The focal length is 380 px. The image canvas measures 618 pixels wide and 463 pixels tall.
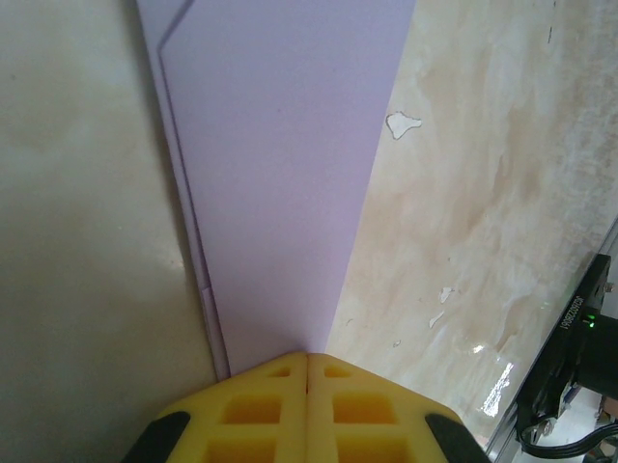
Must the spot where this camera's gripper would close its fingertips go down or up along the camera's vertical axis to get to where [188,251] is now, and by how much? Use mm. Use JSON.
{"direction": "up", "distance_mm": 31}

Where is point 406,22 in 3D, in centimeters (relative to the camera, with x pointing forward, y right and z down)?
(9.3, 2.6, -5.3)

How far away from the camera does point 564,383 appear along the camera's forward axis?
11.30 inches

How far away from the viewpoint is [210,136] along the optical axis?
64mm

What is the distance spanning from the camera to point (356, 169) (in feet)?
0.302

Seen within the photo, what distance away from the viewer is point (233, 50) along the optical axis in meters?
0.063

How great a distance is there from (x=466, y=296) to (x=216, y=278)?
12.4 centimetres

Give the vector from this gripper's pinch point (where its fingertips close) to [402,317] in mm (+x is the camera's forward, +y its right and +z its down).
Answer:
(31, 32, -7)

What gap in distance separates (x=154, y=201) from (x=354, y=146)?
1.91 inches

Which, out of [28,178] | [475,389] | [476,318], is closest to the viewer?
[28,178]

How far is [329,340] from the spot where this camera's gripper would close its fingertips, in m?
0.012

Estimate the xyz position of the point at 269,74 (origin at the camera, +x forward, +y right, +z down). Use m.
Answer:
(0.069, -0.006, -0.029)

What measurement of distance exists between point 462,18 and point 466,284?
98 mm

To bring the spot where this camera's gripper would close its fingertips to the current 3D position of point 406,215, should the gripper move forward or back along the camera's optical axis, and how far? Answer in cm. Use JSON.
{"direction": "forward", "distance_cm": 2.0}

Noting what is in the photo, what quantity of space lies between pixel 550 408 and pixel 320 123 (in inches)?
12.51

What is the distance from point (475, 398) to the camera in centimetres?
19.8

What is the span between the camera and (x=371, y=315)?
0.112 metres

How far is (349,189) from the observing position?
9.2 centimetres

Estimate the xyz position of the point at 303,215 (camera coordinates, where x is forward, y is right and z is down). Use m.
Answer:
(0.083, 0.000, -0.004)

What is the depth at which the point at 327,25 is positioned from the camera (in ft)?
0.247

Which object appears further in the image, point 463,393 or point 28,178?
point 463,393

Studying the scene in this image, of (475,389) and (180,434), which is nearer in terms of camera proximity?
(180,434)

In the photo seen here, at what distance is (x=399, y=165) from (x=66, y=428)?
0.307 feet

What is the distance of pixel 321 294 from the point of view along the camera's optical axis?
0.304ft

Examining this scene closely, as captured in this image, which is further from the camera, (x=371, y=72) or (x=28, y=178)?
(x=371, y=72)

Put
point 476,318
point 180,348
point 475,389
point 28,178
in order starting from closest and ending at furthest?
point 28,178 < point 180,348 < point 476,318 < point 475,389

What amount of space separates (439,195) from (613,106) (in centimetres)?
24.6
